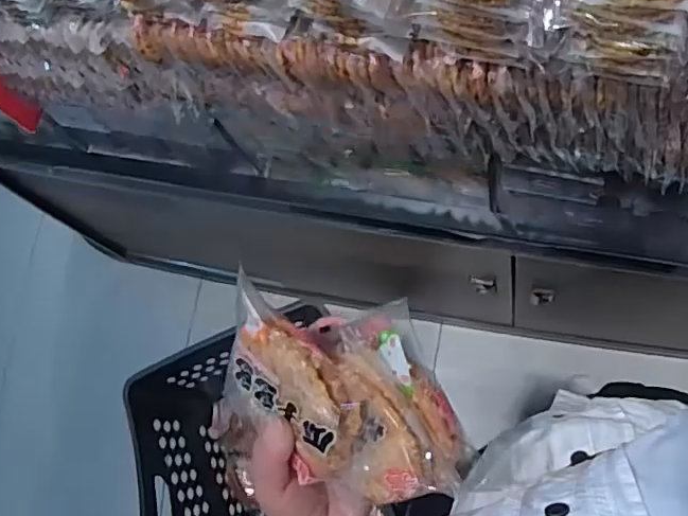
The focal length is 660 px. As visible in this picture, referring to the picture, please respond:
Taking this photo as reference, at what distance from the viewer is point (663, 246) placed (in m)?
0.68

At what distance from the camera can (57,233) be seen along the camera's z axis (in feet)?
5.24

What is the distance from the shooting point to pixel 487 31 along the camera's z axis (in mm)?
399

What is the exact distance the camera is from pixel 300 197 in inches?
34.36

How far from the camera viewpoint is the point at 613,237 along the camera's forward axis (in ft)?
2.27

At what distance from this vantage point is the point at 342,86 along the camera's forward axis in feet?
1.68

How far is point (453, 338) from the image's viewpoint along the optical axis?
58.01 inches

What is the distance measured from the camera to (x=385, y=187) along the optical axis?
0.75 meters
